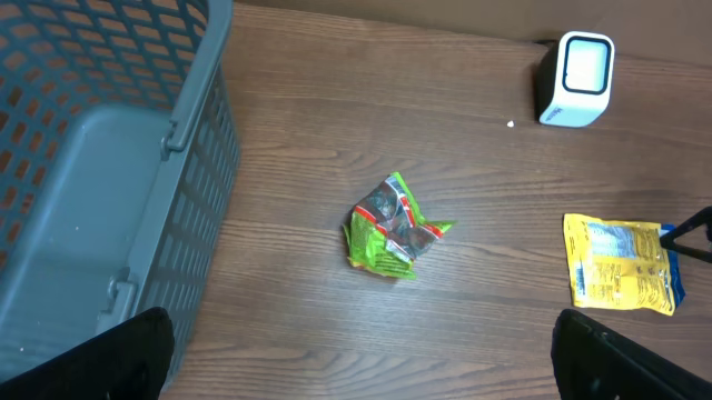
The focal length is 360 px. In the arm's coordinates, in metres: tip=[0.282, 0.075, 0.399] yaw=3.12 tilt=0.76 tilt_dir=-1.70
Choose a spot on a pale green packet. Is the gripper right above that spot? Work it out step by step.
Pale green packet: pixel (392, 233)
Where the gripper would land: (325, 316)
Offset right in the picture ≈ 0.084 m
Offset up in the picture ≈ 0.107 m
Picture right, in the arm's axes = (cos(yaw), sin(yaw)) = (cos(3.12), sin(3.12)) = (-1.000, 0.022)
Picture up, in the arm's axes = (-sin(yaw), cos(yaw)) = (-0.022, -1.000)
Move = offset right × picture right + offset up × picture up = 0.084 × (-1.000, 0.022) + 0.107 × (-0.022, -1.000) = (-0.086, -0.105) m
Goal = tip + move = (0.282, 0.075) + (-0.086, -0.105) = (0.196, -0.030) m
Length of the move = √((-0.086)² + (-0.105)²) = 0.136 m
Lined up (within 0.02 m)? 0.136 ≥ 0.02, so no
